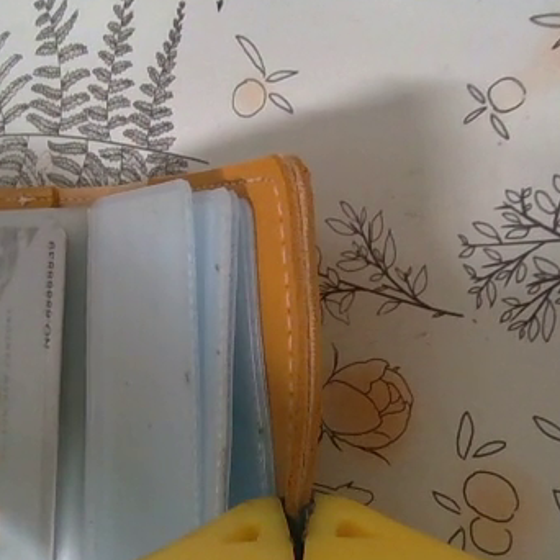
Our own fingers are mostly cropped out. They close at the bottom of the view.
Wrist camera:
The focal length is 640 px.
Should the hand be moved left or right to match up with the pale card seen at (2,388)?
left
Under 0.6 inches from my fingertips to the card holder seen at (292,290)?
no
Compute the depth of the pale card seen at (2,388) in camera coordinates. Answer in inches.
5.4 inches
